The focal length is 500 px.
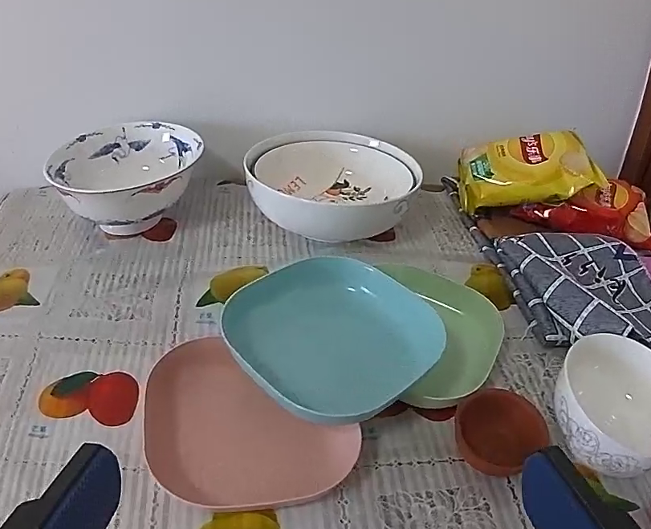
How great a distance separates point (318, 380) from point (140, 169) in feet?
1.249

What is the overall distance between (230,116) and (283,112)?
67mm

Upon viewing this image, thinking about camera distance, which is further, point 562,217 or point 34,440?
point 562,217

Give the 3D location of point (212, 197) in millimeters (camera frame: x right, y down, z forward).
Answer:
(-139, -84, 595)

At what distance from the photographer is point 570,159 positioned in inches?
21.03

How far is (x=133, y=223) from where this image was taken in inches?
19.80

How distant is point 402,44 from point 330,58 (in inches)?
3.72

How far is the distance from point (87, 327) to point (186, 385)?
0.122 meters

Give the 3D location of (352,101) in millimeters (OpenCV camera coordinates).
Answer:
(35, -212, 618)

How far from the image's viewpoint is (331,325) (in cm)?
37.4

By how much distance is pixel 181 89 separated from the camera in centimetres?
57.3

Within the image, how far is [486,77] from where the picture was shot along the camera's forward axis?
0.620m

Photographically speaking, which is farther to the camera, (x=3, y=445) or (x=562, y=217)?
(x=562, y=217)

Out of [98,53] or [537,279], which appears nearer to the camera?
[537,279]

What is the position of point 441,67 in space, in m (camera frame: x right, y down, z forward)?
(0.152, -0.262, 0.607)

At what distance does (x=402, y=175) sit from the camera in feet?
1.843

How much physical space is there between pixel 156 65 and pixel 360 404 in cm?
47.4

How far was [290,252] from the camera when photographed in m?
0.509

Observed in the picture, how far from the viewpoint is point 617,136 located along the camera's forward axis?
0.695 metres

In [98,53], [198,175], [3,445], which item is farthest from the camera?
[198,175]

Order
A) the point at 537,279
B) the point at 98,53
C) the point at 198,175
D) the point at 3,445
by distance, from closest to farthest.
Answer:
1. the point at 3,445
2. the point at 537,279
3. the point at 98,53
4. the point at 198,175

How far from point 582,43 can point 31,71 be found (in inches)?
29.52

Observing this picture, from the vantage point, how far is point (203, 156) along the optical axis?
2.054 feet
